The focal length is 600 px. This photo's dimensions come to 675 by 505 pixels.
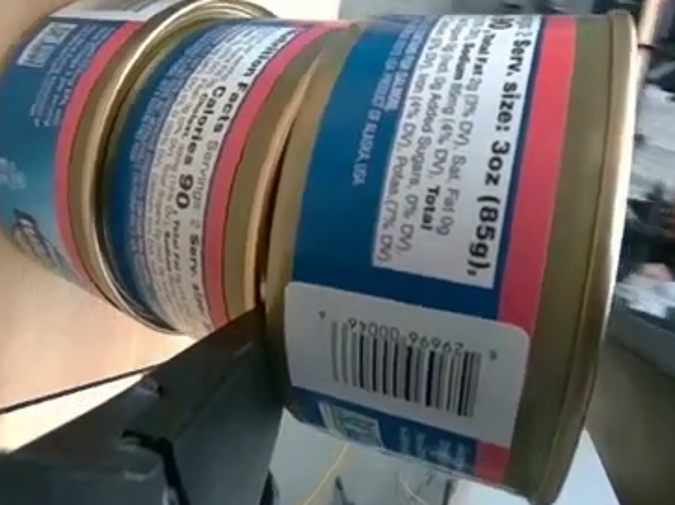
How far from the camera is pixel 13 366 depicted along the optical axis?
0.168 metres

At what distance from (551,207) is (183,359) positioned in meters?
0.054

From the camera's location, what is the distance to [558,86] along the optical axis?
0.085 m

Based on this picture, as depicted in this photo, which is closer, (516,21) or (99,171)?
(516,21)

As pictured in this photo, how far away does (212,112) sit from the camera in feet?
0.356

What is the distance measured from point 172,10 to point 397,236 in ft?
0.259

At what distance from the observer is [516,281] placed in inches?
3.22

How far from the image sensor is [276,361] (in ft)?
0.330

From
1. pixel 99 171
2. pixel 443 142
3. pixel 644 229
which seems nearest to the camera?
pixel 443 142

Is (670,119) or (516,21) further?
(670,119)

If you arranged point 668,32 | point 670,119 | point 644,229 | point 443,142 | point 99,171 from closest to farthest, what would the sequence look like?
1. point 443,142
2. point 99,171
3. point 668,32
4. point 644,229
5. point 670,119

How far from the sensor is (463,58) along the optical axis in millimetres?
92

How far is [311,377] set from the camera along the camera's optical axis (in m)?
0.100

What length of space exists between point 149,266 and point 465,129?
6.6 cm

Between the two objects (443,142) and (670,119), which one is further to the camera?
(670,119)

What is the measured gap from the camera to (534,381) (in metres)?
0.085

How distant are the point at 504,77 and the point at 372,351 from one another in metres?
0.046

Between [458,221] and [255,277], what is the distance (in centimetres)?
3.7

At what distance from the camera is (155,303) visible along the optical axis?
0.407 ft

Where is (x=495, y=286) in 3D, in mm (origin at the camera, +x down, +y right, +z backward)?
(5, 22, -83)

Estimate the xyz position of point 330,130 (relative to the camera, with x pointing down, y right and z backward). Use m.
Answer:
(-0.019, -0.001, -0.093)

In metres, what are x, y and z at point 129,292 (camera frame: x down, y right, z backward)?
(0.008, -0.043, -0.128)
